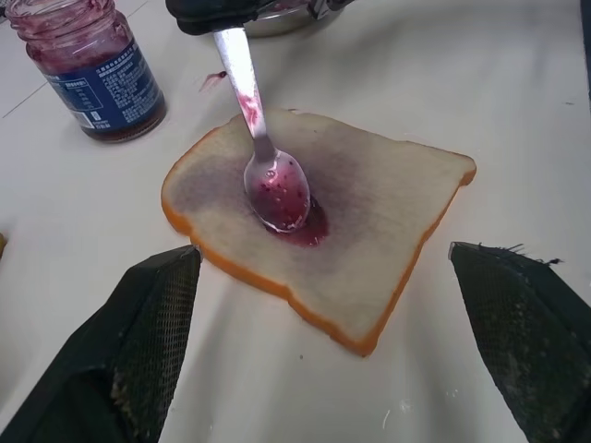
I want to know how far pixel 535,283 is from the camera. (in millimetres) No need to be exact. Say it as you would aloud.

sixty-nine millimetres

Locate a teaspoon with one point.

268,175

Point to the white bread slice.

370,222

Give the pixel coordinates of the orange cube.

can't see any orange cube

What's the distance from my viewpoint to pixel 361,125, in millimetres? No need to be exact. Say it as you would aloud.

two hundred fourteen millimetres

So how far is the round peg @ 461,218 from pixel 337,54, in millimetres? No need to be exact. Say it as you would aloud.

not in frame

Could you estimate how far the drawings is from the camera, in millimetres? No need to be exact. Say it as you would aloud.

no drawings in view

